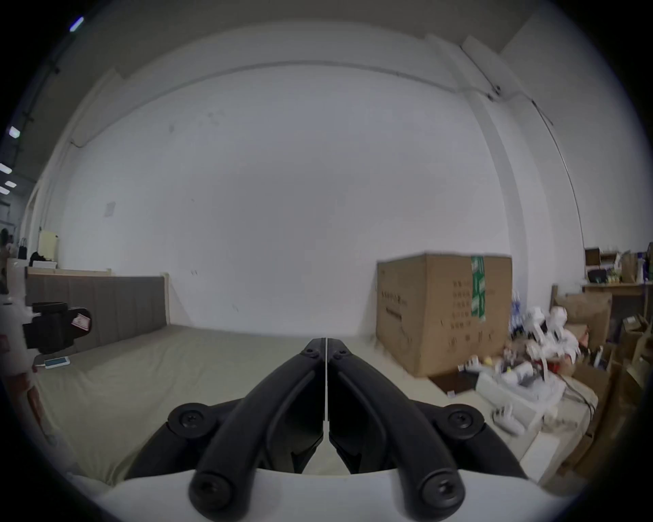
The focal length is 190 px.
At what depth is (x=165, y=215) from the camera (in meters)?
1.16

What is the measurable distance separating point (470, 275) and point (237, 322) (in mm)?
1313

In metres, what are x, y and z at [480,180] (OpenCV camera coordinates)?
(1.461, -0.765, 1.344)

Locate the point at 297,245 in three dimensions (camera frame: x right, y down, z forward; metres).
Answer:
(-0.181, -0.102, 1.206)

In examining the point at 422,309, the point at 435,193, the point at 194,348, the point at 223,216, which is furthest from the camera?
the point at 435,193

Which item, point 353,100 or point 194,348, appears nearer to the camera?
point 194,348

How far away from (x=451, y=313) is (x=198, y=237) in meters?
1.52

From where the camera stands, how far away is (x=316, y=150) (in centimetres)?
126.0

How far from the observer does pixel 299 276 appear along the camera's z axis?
1.20m

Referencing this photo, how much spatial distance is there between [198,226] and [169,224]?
1.002ft

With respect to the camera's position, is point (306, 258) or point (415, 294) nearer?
point (415, 294)

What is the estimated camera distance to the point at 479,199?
4.348 feet

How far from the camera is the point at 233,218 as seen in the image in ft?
3.91

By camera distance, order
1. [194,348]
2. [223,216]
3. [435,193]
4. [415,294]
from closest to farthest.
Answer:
[415,294], [194,348], [223,216], [435,193]

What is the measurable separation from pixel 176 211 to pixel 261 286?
921 millimetres

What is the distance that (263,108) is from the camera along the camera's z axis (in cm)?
127.2

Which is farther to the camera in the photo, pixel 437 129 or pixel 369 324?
pixel 437 129

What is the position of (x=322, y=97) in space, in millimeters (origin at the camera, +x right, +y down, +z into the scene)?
(-31, -1462, 1310)

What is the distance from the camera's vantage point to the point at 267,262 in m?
1.19

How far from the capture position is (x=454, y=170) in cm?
132.4

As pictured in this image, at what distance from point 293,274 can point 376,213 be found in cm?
67.8

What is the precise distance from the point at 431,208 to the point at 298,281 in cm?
109.5

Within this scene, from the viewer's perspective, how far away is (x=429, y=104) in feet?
4.52
